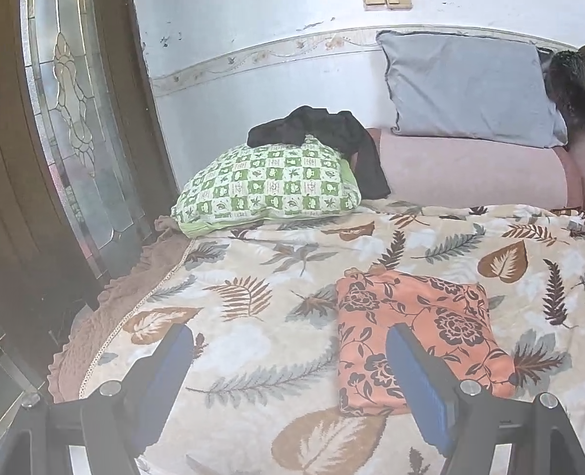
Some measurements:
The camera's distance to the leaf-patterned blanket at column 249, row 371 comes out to 42.3 cm.
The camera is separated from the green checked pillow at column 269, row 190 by 77.4 cm.
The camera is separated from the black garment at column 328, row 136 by 87.4 cm.
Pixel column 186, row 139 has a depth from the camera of 132.1 cm.
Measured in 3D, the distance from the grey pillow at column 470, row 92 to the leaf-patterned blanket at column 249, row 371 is 97.5 cm.
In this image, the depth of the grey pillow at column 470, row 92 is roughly 75.0 cm.
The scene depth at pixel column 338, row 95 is 103.3 cm.
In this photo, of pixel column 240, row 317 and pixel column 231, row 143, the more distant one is pixel column 231, row 143.
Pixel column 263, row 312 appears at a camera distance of 54.4 cm.
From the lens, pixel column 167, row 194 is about 133.2 cm away.
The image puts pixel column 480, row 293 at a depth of 44.4 cm.
